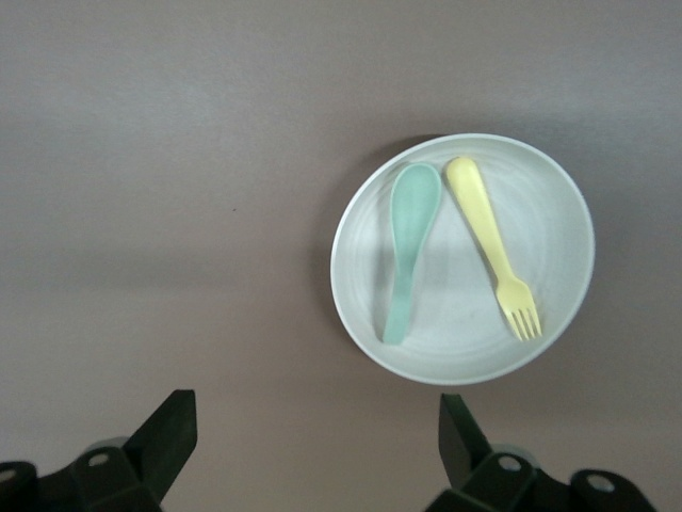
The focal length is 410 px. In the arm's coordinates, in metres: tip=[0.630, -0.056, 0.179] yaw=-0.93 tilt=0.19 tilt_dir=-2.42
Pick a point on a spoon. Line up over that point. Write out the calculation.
Spoon: at (418, 186)
Where the gripper would land: (327, 276)
Error right in the picture ≈ 0.068 m
Error up in the picture ≈ 0.074 m
Picture right, in the arm's axes = (cos(yaw), sin(yaw)) = (cos(-0.93), sin(-0.93)) = (0.598, -0.802)
Picture up, in the arm's axes = (-sin(yaw), cos(yaw)) = (0.802, 0.598)
Move = error right · picture right + error up · picture up = 0.068 · (0.598, -0.802) + 0.074 · (0.802, 0.598) = (0.100, -0.010) m
Goal = tip + move = (0.630, -0.056) + (0.100, -0.010) = (0.730, -0.066) m
Length of the move = √(0.100² + (-0.010)²) = 0.100 m
Already lined up (within 0.02 m)? 0.100 ≥ 0.02, so no
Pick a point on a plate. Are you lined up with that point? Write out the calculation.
Plate: at (460, 341)
Where the gripper would land: (327, 276)
Error right in the picture ≈ 0.113 m
Error up in the picture ≈ -0.061 m
Picture right, in the arm's axes = (cos(yaw), sin(yaw)) = (cos(-0.93), sin(-0.93)) = (0.598, -0.802)
Picture up, in the arm's axes = (-sin(yaw), cos(yaw)) = (0.802, 0.598)
Move = error right · picture right + error up · picture up = 0.113 · (0.598, -0.802) + (-0.061) · (0.802, 0.598) = (0.019, -0.127) m
Goal = tip + move = (0.630, -0.056) + (0.019, -0.127) = (0.649, -0.183) m
Length of the move = √(0.019² + (-0.127)²) = 0.128 m
Lined up (within 0.02 m)? 0.128 ≥ 0.02, so no
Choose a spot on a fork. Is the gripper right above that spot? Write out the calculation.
Fork: at (513, 292)
Where the gripper would land: (327, 276)
Error right in the picture ≈ 0.150 m
Error up in the picture ≈ -0.015 m
Picture right, in the arm's axes = (cos(yaw), sin(yaw)) = (cos(-0.93), sin(-0.93)) = (0.598, -0.802)
Picture up, in the arm's axes = (-sin(yaw), cos(yaw)) = (0.802, 0.598)
Move = error right · picture right + error up · picture up = 0.150 · (0.598, -0.802) + (-0.015) · (0.802, 0.598) = (0.078, -0.129) m
Goal = tip + move = (0.630, -0.056) + (0.078, -0.129) = (0.708, -0.185) m
Length of the move = √(0.078² + (-0.129)²) = 0.151 m
Lined up (within 0.02 m)? 0.151 ≥ 0.02, so no
